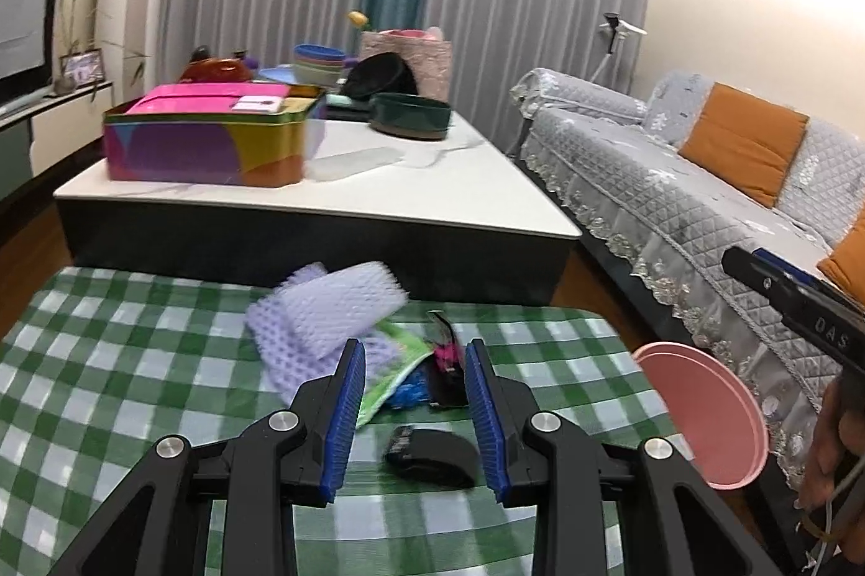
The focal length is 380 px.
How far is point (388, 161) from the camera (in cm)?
47.5
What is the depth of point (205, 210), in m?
0.323
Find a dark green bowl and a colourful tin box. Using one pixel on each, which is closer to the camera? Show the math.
Dark green bowl: pixel (410, 117), depth ~ 59.3 cm
Colourful tin box: pixel (205, 141), depth ~ 32.3 cm
Comparison: 32.3 < 59.3
Closer: colourful tin box
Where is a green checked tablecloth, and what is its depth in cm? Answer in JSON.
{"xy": [105, 408], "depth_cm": 21.1}
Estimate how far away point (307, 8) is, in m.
1.710
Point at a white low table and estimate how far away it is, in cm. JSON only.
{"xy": [416, 191], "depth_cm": 40.9}
